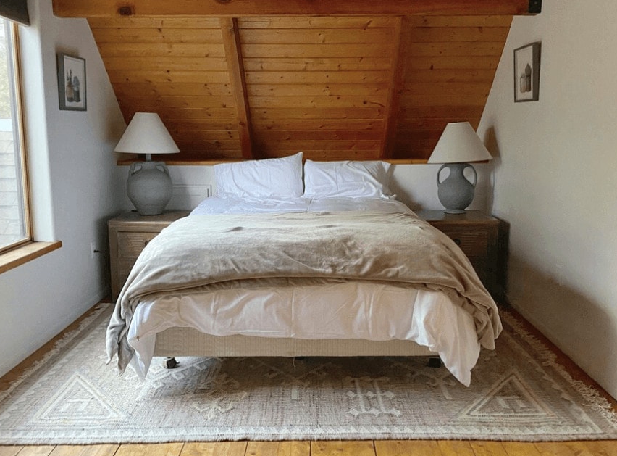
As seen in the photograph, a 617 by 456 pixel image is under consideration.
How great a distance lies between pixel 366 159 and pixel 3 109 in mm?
2682

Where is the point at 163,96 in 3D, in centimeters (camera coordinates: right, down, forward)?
(-108, -98, 419)

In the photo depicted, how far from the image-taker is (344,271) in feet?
7.74

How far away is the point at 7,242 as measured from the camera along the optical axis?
3004 mm

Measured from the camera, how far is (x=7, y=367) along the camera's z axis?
2759 millimetres

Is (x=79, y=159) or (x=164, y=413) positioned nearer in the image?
(x=164, y=413)

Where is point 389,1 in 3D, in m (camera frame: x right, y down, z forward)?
(0.48, -1.32, 3.24)

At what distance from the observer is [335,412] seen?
2348mm

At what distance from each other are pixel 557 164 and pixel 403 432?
1704 mm

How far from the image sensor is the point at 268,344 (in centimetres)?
248

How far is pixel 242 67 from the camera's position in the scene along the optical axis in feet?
12.9

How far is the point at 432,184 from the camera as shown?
4373 millimetres

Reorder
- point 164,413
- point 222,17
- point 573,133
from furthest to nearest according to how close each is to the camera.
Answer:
point 222,17 → point 573,133 → point 164,413

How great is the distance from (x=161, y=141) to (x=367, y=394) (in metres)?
2.36

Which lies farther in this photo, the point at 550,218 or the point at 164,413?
the point at 550,218

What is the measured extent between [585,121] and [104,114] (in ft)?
10.2

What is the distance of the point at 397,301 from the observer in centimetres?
235

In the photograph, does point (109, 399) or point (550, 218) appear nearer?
point (109, 399)

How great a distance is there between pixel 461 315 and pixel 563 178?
111 cm

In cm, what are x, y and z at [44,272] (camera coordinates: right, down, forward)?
(-146, 24, 313)

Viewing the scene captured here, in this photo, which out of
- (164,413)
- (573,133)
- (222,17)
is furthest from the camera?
(222,17)

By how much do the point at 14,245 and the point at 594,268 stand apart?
2945 mm

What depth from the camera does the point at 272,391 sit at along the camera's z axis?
253cm
